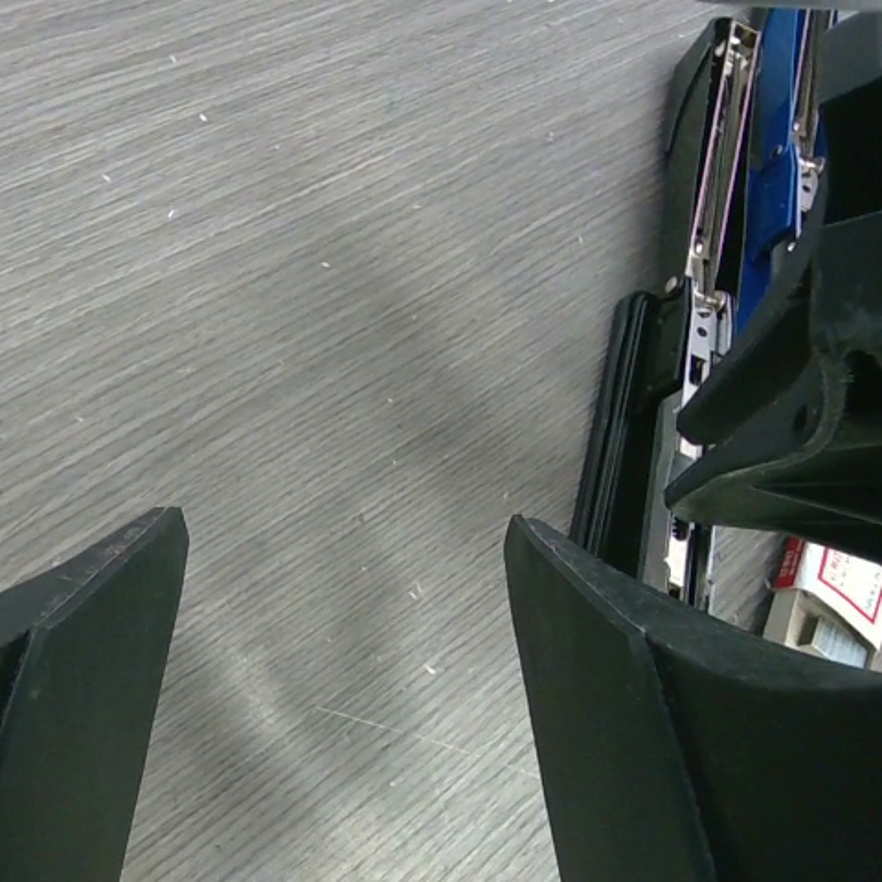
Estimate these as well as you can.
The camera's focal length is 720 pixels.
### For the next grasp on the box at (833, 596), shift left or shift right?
right

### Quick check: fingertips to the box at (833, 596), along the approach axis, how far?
1 in

